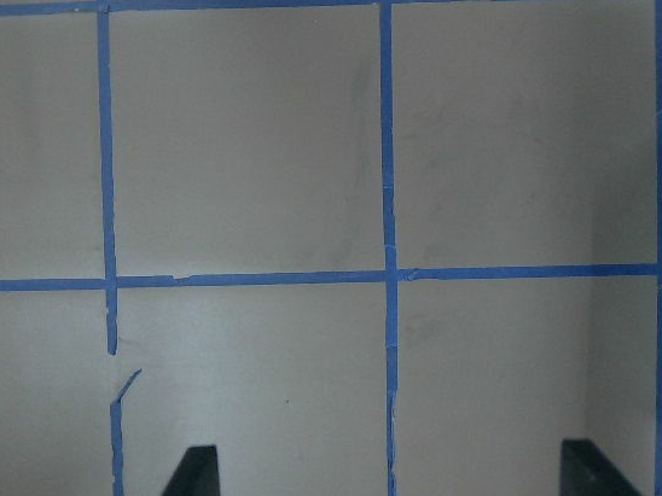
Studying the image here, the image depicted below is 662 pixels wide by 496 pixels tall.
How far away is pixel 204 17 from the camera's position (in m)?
0.482

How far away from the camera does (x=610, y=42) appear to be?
471 mm

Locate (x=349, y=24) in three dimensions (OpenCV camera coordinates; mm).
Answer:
(16, -191, 478)

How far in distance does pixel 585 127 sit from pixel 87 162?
1.417 feet

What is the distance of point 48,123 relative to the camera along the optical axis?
491mm

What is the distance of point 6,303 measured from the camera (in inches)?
19.72

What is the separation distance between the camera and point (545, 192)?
47.9cm

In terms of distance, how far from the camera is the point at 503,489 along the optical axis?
494mm

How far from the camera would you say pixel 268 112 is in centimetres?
48.4

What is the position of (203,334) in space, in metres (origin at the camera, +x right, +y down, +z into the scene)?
(-0.112, 0.077, 0.496)

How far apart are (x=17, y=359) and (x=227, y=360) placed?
0.187 m

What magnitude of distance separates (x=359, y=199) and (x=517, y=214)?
138mm

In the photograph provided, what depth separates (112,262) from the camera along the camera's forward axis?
49.6 cm

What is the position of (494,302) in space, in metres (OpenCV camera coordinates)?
(0.144, 0.048, 0.486)

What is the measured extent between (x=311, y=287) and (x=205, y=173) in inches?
5.32

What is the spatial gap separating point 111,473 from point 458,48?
0.483 metres

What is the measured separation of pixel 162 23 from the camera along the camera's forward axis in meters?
0.483

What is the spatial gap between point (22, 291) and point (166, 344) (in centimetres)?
13.5
